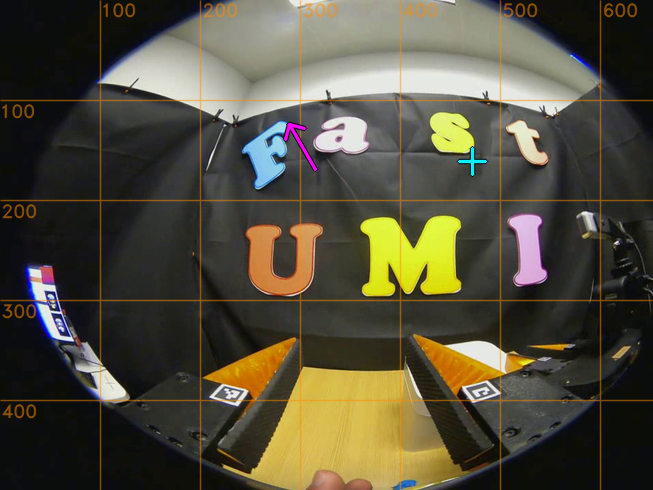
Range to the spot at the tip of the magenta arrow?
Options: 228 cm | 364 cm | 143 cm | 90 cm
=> 90 cm
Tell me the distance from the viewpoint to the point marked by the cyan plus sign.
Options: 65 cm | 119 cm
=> 65 cm
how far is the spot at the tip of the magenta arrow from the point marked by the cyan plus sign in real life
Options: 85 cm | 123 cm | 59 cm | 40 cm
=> 85 cm
